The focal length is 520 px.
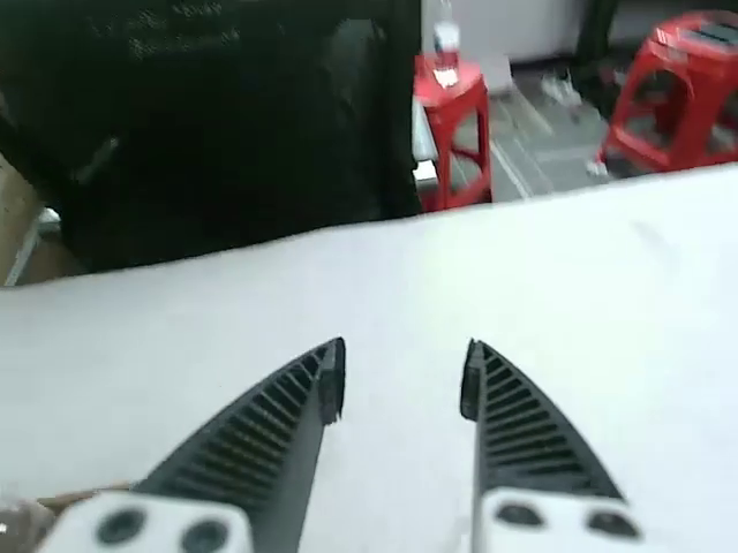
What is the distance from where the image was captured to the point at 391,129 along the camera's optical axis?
0.592m

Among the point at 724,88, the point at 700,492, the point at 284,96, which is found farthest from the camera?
the point at 724,88

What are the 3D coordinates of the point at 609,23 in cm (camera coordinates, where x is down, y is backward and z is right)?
(-87.6, -186.3, 87.4)

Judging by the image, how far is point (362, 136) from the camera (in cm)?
58.1

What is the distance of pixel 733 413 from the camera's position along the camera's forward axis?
0.287m

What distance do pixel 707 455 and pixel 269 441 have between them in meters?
0.275

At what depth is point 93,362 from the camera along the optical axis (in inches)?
14.30

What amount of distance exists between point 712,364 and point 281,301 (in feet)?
0.892

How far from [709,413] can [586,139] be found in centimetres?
161.4

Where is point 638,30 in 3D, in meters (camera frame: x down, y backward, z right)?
(-0.893, -1.952, 1.024)

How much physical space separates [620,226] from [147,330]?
1.143ft

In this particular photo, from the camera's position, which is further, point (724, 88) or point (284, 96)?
point (724, 88)

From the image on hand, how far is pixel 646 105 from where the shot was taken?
1598 mm

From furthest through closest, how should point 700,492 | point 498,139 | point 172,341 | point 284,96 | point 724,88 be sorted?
1. point 498,139
2. point 724,88
3. point 284,96
4. point 172,341
5. point 700,492

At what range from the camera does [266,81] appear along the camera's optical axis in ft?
1.628

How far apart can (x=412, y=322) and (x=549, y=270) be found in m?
0.103

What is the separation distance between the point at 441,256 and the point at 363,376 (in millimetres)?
110

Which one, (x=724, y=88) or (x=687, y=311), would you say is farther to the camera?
(x=724, y=88)

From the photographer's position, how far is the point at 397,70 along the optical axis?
1.764 ft

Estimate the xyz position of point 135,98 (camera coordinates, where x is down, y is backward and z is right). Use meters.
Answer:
(-0.160, -0.491, -0.212)

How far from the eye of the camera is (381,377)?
327mm

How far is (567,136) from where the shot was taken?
174.4cm

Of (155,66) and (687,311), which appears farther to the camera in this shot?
(155,66)
